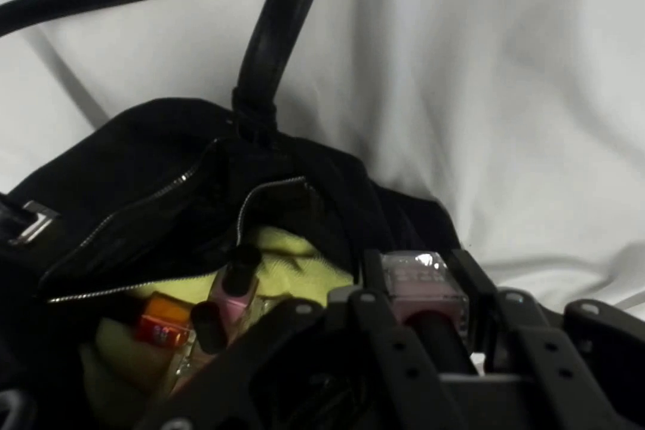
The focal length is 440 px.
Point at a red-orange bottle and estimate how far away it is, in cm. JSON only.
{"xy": [162, 323], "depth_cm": 29.6}
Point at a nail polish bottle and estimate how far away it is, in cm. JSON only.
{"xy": [427, 296], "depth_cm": 14.1}
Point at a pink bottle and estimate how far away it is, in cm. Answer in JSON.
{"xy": [233, 302], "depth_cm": 27.2}
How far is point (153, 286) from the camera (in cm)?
30.3
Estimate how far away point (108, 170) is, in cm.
20.5
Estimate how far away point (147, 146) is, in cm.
20.4
